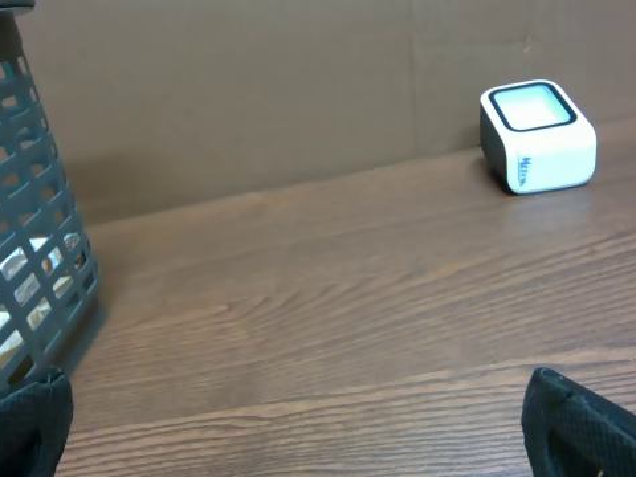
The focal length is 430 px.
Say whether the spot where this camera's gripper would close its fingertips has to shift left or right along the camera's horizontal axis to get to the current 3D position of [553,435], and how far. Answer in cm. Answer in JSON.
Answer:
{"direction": "right", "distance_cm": 5.2}

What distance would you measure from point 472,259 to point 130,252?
0.399 m

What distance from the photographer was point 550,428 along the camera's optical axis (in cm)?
8.6

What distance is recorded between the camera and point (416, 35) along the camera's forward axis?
55.1cm

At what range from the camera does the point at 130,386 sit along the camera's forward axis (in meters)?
0.334

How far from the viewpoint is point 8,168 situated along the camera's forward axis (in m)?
0.289

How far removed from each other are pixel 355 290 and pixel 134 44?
0.425 meters

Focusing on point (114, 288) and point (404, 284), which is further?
point (114, 288)

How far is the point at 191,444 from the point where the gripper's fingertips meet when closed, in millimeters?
225

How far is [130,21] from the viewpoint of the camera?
0.523 m

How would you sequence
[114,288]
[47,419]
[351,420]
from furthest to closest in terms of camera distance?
[114,288], [351,420], [47,419]

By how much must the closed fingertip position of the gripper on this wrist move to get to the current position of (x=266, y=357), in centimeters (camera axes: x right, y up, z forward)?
(-3.3, -6.0, 24.3)

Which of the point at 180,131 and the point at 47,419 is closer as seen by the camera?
the point at 47,419

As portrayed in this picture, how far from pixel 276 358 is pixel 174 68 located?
41.5cm

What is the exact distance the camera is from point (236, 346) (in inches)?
13.91

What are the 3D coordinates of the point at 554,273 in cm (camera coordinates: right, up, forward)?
(19.5, -2.9, 36.6)

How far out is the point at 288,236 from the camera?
1.631ft

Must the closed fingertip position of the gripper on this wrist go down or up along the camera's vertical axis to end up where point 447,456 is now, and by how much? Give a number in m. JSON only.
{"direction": "down", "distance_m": 0.090}

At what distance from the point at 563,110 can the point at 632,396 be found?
32.8 centimetres

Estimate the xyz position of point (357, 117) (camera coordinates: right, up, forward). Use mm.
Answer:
(53, 167, 596)

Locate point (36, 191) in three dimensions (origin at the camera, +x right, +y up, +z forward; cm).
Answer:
(-21.8, 3.7, 31.8)

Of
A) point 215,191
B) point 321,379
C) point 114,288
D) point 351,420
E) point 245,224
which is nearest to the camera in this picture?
point 351,420

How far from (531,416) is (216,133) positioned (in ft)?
1.862

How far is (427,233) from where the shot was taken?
45.0cm

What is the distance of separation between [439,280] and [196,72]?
407 millimetres

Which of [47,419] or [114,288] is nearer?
[47,419]

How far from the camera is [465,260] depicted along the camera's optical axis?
402 mm
